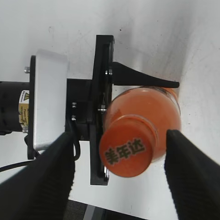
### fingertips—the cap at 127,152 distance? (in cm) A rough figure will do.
1 centimetre

